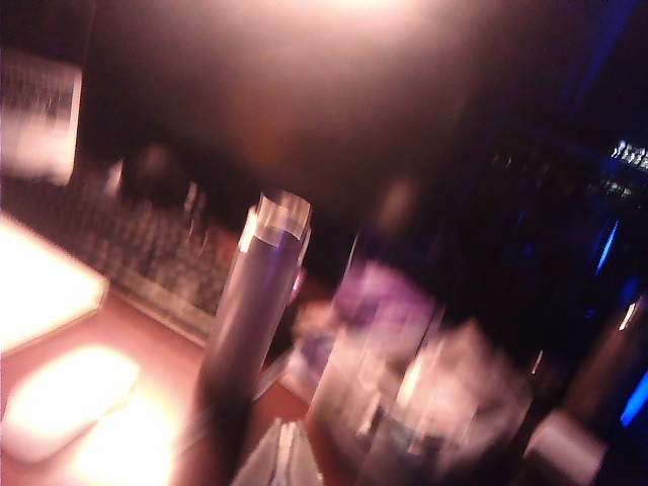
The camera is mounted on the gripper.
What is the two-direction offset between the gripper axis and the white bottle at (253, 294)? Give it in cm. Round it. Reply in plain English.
Move the gripper 7 cm left and 19 cm down.

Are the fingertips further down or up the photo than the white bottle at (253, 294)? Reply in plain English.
The fingertips are further down in the photo.

